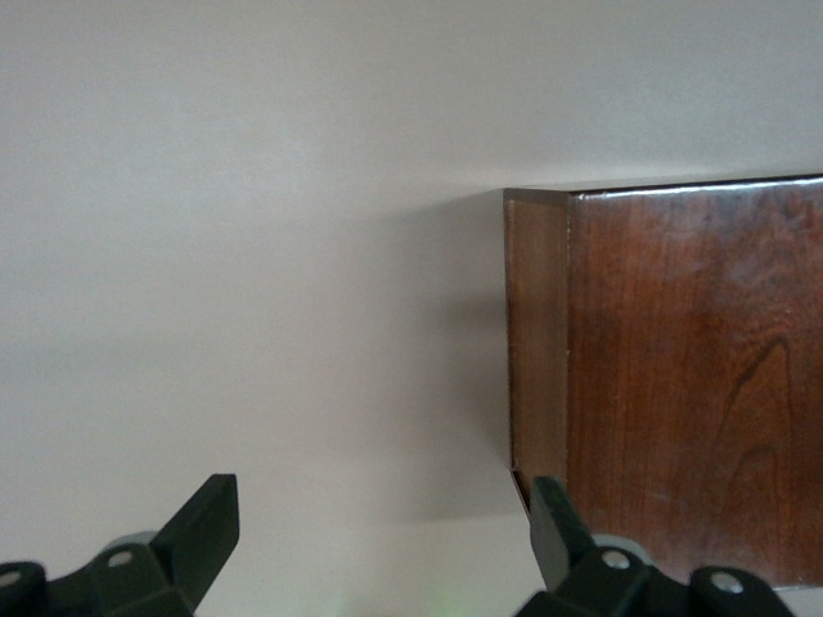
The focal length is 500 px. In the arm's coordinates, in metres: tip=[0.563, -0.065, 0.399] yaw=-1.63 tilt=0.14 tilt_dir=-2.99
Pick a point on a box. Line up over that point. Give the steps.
Box: pixel (693, 386)
Going straight down, the gripper lands at: (395, 290)
Error right in the image ≈ 0.225 m
Error up in the image ≈ -0.043 m
Image right, in the arm's axes = (cos(yaw), sin(yaw)) = (cos(-1.63), sin(-1.63)) = (-0.059, -0.998)
Image up, in the arm's axes = (-sin(yaw), cos(yaw)) = (0.998, -0.059)
Move = error right × image right + error up × image up = 0.225 × (-0.059, -0.998) + (-0.043) × (0.998, -0.059) = (-0.056, -0.222) m
New position = tip + move = (0.563, -0.065) + (-0.056, -0.222) = (0.507, -0.287) m
Length of the move = √((-0.056)² + (-0.222)²) = 0.229 m
Lined up already (within 0.02 m)? 0.229 ≥ 0.02, so no
